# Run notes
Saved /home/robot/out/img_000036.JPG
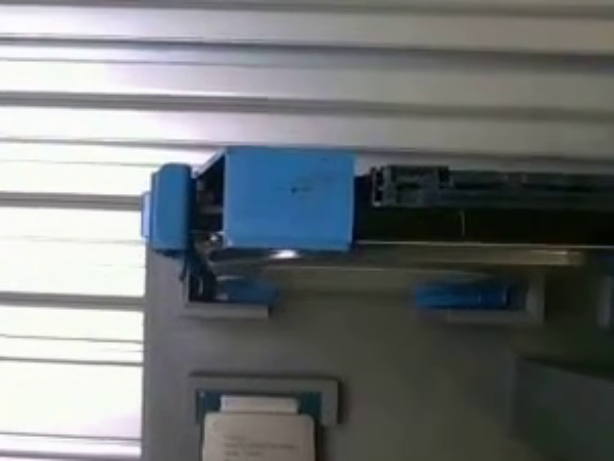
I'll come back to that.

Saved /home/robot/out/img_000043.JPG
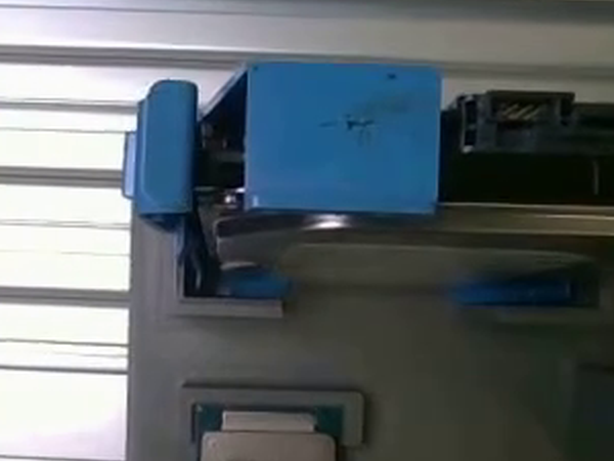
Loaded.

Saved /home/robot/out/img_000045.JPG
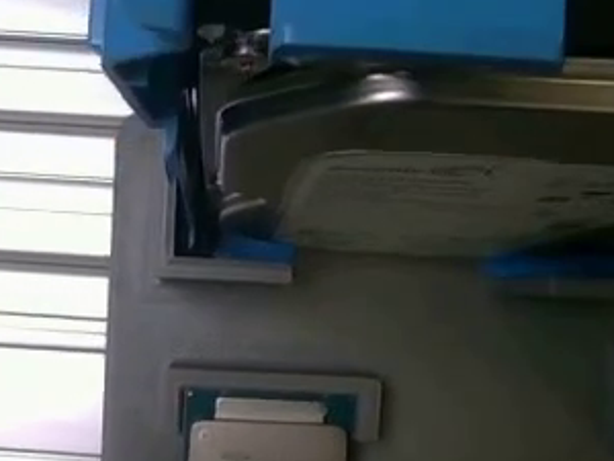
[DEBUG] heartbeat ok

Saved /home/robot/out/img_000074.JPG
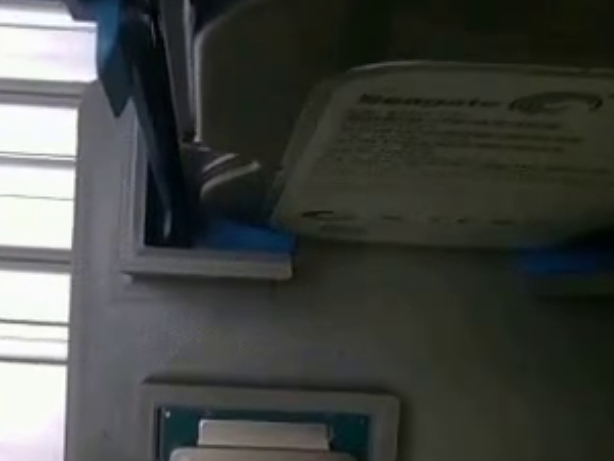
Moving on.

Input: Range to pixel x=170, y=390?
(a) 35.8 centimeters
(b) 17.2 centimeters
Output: (b) 17.2 centimeters
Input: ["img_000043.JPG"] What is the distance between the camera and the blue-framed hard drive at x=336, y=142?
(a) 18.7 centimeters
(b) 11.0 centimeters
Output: (b) 11.0 centimeters
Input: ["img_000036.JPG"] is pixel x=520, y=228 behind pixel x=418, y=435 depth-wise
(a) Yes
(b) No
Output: (b) No
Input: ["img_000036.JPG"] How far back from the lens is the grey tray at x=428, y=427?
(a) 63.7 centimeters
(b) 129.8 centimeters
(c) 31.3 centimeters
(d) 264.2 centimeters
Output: (c) 31.3 centimeters
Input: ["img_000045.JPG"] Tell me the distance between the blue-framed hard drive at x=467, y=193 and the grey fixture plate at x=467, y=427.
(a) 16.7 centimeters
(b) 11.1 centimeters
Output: (b) 11.1 centimeters
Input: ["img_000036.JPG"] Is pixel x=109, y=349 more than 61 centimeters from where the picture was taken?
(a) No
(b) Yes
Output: (a) No
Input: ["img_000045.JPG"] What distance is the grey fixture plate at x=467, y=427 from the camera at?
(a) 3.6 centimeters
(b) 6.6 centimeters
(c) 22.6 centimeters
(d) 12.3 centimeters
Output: (c) 22.6 centimeters
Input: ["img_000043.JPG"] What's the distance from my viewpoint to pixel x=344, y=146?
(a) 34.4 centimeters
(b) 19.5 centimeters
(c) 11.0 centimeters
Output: (c) 11.0 centimeters
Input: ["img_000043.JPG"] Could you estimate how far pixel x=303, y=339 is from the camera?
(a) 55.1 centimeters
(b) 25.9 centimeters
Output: (b) 25.9 centimeters
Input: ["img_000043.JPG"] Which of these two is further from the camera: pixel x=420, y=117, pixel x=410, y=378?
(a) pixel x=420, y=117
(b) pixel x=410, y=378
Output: (b) pixel x=410, y=378
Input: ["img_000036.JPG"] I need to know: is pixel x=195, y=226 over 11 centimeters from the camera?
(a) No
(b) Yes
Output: (b) Yes
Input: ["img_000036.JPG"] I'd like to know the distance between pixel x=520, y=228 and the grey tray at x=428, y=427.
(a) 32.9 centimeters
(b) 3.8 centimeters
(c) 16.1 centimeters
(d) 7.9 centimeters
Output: (c) 16.1 centimeters
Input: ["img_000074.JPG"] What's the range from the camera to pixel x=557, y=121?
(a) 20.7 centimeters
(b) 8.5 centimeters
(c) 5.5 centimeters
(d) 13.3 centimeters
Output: (b) 8.5 centimeters
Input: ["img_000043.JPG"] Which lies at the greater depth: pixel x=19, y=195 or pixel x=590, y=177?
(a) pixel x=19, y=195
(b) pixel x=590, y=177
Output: (a) pixel x=19, y=195
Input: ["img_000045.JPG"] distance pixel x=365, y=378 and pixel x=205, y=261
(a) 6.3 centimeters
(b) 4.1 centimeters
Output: (a) 6.3 centimeters
